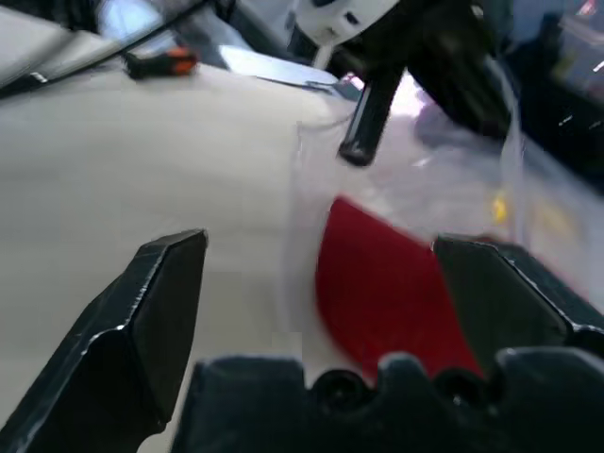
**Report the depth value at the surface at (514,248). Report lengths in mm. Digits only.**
75

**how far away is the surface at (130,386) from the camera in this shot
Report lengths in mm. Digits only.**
61

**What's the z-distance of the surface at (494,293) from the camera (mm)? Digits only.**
74

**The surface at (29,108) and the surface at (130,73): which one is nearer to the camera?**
surface at (29,108)

